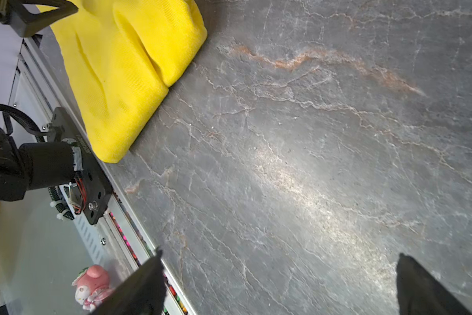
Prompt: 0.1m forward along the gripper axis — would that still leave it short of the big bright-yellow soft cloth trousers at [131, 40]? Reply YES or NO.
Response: YES

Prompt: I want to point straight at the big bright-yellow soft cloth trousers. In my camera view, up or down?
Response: Up

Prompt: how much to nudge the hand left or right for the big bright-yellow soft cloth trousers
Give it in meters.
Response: 0.161m to the left

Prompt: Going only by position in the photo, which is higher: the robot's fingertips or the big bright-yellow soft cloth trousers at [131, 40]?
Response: The big bright-yellow soft cloth trousers at [131, 40]

